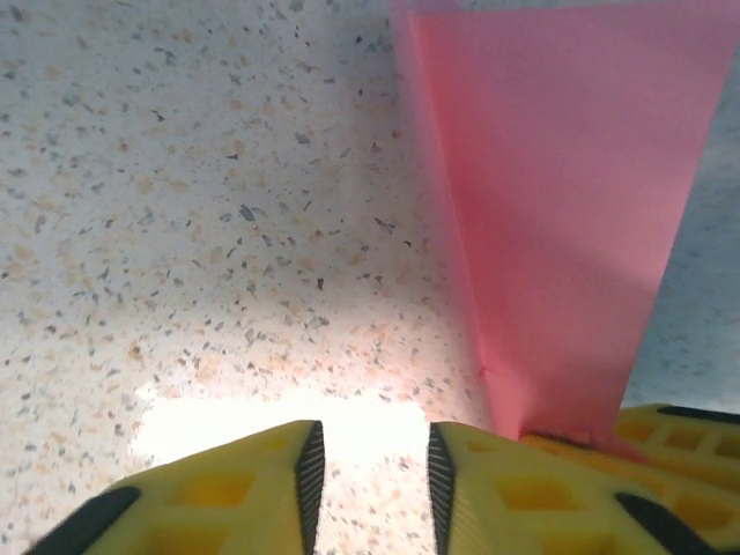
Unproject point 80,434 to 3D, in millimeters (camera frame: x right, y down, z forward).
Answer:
(-86, 47, 132)

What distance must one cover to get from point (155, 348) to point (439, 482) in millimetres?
92

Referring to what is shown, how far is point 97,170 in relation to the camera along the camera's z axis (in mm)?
121

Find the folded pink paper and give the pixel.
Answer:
(555, 208)

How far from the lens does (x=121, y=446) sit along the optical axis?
13.5 centimetres

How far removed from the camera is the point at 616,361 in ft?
0.387

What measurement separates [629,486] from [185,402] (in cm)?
11.8

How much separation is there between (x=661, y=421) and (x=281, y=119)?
135 millimetres

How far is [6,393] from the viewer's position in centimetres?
12.7

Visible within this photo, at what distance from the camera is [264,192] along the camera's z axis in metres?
0.129

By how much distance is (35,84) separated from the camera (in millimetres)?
115

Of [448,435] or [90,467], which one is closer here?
[448,435]

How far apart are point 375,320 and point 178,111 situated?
82 millimetres

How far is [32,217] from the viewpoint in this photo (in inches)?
4.72

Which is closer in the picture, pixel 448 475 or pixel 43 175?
pixel 448 475

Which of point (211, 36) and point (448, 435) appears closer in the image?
point (448, 435)

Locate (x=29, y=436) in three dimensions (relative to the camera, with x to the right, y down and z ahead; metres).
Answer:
(-0.099, 0.047, 0.130)

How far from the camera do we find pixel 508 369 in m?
0.142
